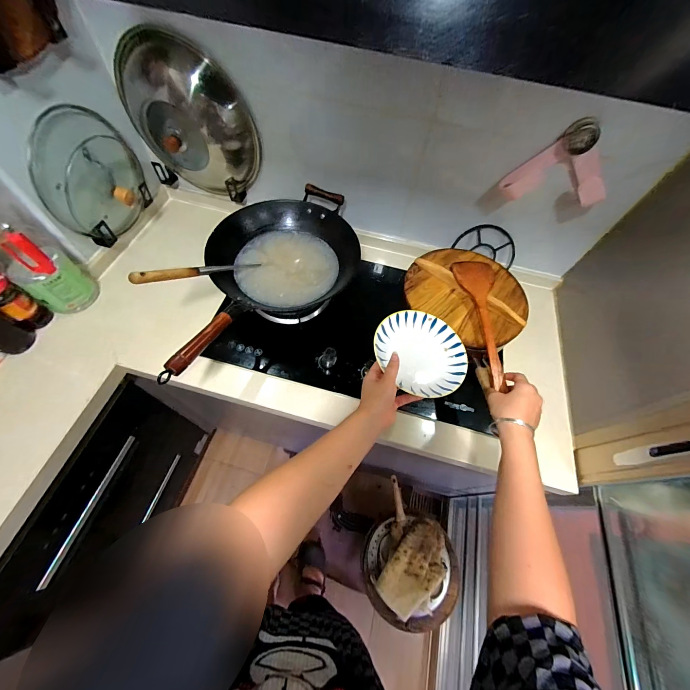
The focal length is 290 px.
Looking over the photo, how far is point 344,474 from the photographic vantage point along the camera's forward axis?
1.263 feet

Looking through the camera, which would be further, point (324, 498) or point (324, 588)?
point (324, 588)

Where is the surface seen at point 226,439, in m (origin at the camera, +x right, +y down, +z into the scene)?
(-0.555, 0.442, 1.377)

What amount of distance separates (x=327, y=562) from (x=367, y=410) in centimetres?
109.7

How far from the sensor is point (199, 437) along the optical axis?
1221 millimetres

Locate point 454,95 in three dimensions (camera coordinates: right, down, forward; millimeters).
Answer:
(288, -654, 773)

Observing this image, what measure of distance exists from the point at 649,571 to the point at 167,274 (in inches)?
39.53

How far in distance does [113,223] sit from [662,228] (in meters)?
1.298

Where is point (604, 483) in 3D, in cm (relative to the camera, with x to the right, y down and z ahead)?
(51.1, 27.4, 58.1)

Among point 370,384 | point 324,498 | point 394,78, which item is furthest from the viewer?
point 394,78

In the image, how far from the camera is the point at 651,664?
18.15 inches

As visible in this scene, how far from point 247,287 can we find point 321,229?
26.1 centimetres

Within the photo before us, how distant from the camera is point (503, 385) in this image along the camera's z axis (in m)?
0.547

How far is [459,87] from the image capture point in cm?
76.0

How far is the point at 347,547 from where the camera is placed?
1241 mm

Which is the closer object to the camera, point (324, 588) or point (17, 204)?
point (17, 204)

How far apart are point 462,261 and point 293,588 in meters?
1.278

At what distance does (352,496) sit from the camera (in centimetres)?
132.4

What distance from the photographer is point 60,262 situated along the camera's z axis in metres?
0.664

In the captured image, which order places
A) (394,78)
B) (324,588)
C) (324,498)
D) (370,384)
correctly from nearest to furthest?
(324,498) < (370,384) < (394,78) < (324,588)

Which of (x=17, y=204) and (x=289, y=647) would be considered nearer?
(x=289, y=647)

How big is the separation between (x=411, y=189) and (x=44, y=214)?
941 mm

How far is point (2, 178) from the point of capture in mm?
590
